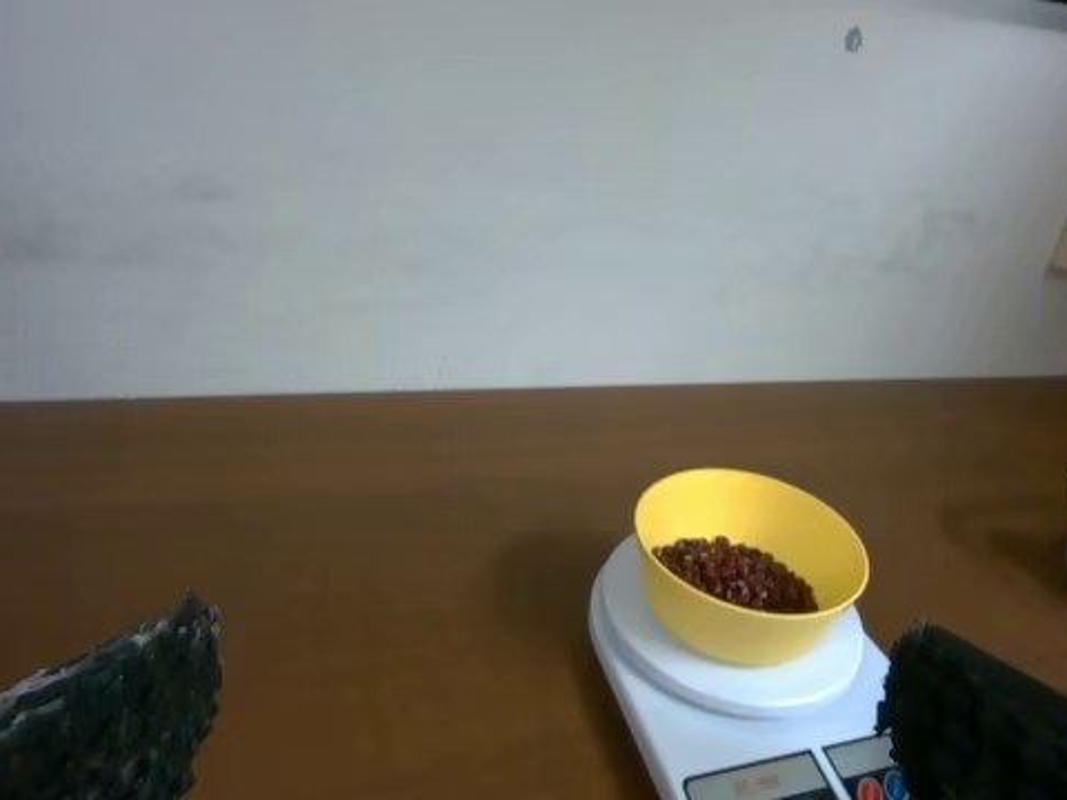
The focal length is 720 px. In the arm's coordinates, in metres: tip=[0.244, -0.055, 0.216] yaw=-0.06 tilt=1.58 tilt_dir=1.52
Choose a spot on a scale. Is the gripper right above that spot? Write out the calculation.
Scale: pixel (750, 732)
Where the gripper would land: below the picture
Error right in the picture ~ 0.107 m
Error up in the picture ~ 0.164 m
Picture right, in the arm's axes = (cos(yaw), sin(yaw)) = (cos(-0.06), sin(-0.06)) = (0.998, -0.060)
Picture up, in the arm's axes = (-sin(yaw), cos(yaw)) = (0.060, 0.998)
Move = error right * picture right + error up * picture up = 0.107 * (0.998, -0.060) + 0.164 * (0.060, 0.998) = (0.117, 0.157) m
Target = tip + move = (0.244, -0.055) + (0.117, 0.157) = (0.361, 0.102) m
Distance to move = sqrt(0.117**2 + 0.157**2) = 0.196 m
Lined up (within 0.02 m)? 0.196 >= 0.02, so no
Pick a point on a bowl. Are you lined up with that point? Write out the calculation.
Bowl: pixel (734, 503)
Where the gripper would land: below the picture
Error right in the picture ~ 0.115 m
Error up in the picture ~ 0.286 m
Picture right, in the arm's axes = (cos(yaw), sin(yaw)) = (cos(-0.06), sin(-0.06)) = (0.998, -0.060)
Picture up, in the arm's axes = (-sin(yaw), cos(yaw)) = (0.060, 0.998)
Move = error right * picture right + error up * picture up = 0.115 * (0.998, -0.060) + 0.286 * (0.060, 0.998) = (0.132, 0.279) m
Target = tip + move = (0.244, -0.055) + (0.132, 0.279) = (0.376, 0.224) m
Distance to move = sqrt(0.132**2 + 0.279**2) = 0.309 m
Lined up (within 0.02 m)? 0.309 >= 0.02, so no
